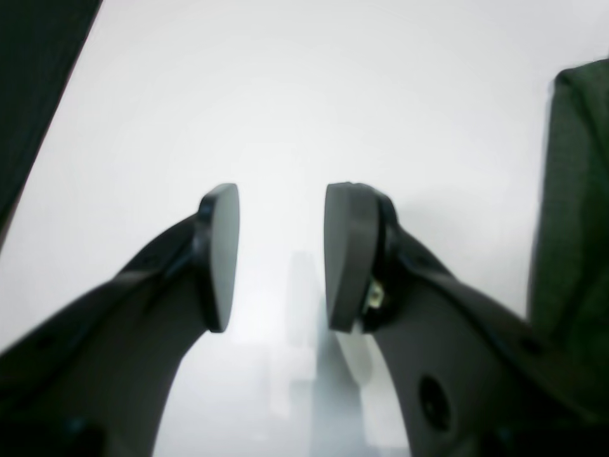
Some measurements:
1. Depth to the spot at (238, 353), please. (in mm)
178
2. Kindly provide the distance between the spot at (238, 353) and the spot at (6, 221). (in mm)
193
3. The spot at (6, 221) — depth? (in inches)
9.1
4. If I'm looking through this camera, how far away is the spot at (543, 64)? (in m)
0.181
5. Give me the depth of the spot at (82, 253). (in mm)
212
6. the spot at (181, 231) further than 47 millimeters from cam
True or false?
True.
